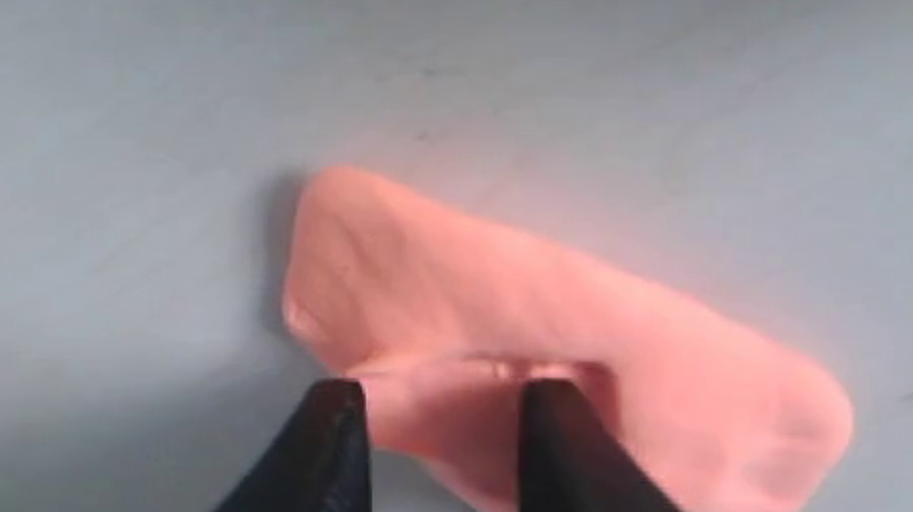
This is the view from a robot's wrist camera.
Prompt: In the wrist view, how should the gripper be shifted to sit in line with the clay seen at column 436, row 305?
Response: Left by 0.1 inches, up by 0.7 inches

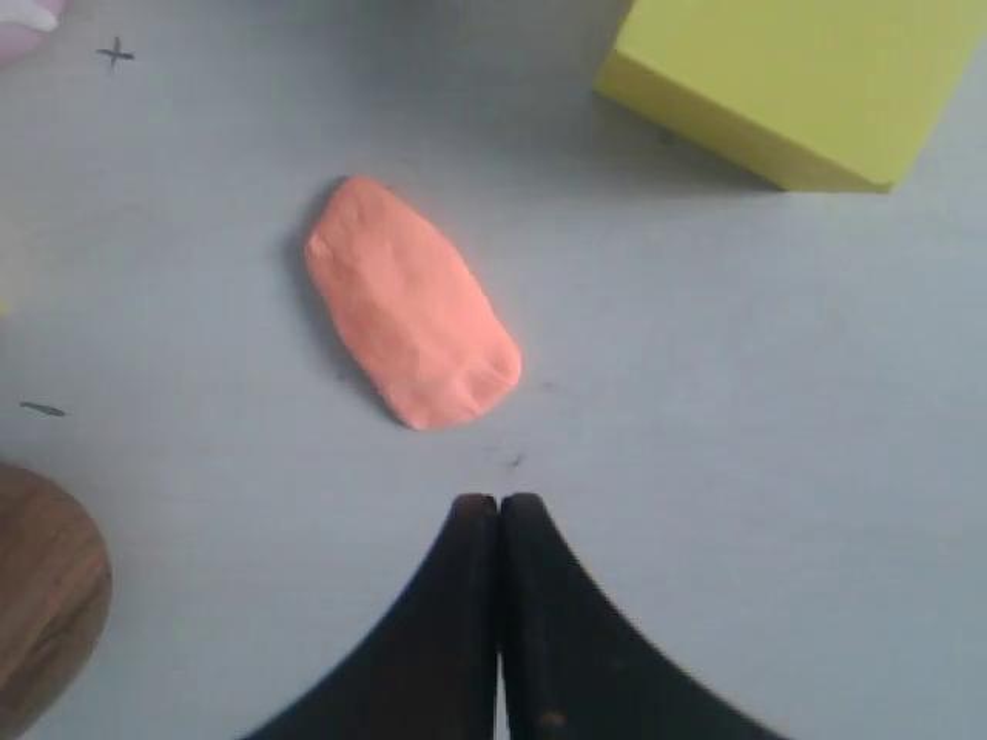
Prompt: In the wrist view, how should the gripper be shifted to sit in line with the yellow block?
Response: Right by 2.5 inches, up by 2.6 inches

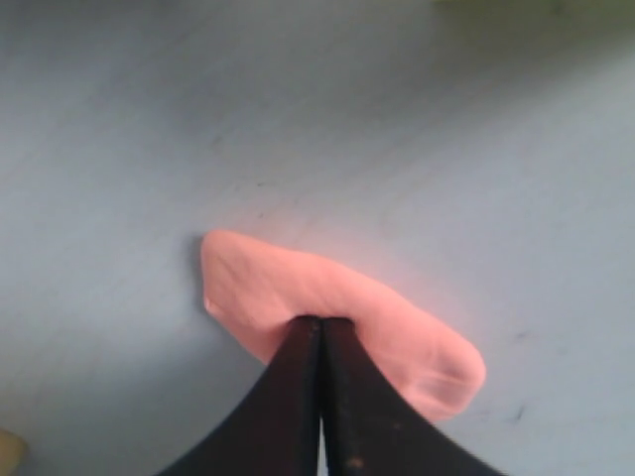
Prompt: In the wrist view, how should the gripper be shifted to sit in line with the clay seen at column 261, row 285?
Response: Left by 0.6 inches, up by 0.8 inches

